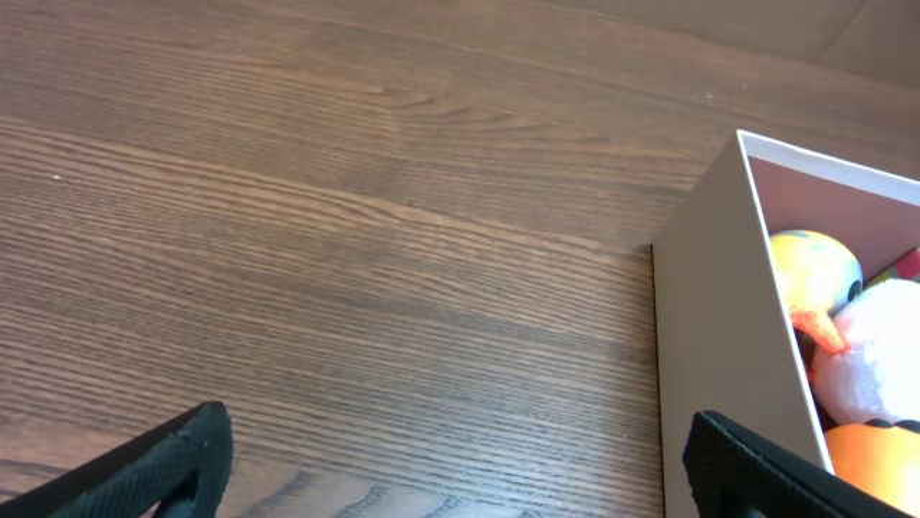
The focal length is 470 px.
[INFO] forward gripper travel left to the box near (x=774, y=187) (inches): 7.0
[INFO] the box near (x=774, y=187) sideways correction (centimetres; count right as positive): 17.3
